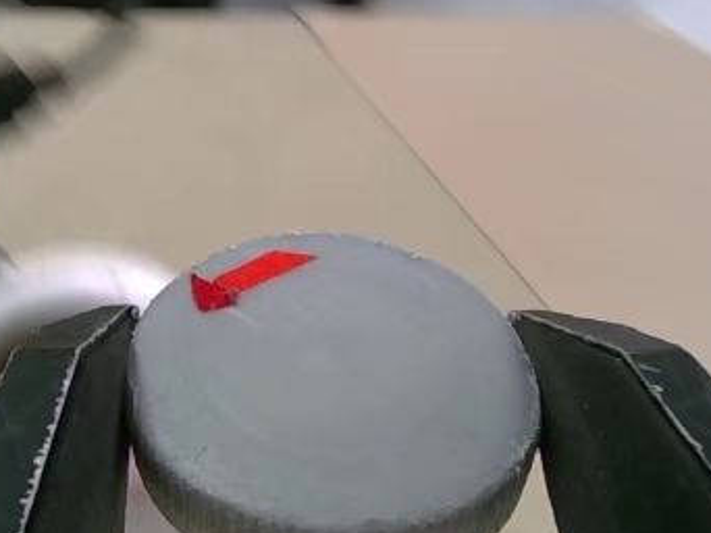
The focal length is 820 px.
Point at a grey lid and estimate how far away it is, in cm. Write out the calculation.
Location: (327, 388)
Edges: (132, 412), (539, 412)
Apparent size = 539 - 132 = 407 px
Physical size ≈ 4.5 cm
Distance from the camera = focal length × physical size / apparent size = 820 × 4.5 / 407 = 9.1 cm
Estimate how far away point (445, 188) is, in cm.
55.6
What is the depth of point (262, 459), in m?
0.08
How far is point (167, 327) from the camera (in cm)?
10.0
